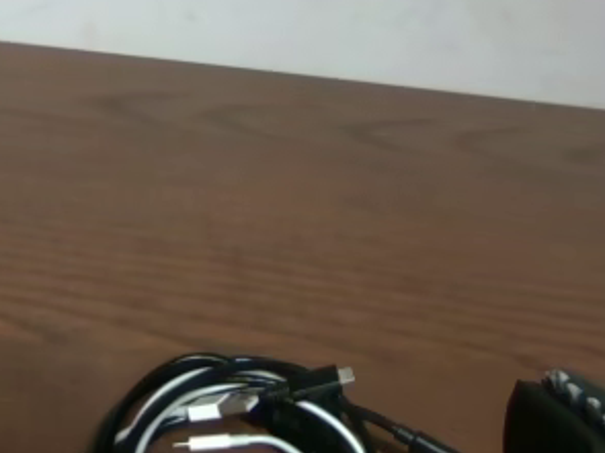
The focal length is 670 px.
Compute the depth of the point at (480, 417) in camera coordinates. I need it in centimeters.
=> 33.2
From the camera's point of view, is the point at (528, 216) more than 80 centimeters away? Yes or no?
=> No.
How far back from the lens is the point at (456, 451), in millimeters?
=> 294
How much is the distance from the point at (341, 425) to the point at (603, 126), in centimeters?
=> 49.5
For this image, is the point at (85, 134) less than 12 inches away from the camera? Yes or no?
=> No.
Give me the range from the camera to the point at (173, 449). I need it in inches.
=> 10.7
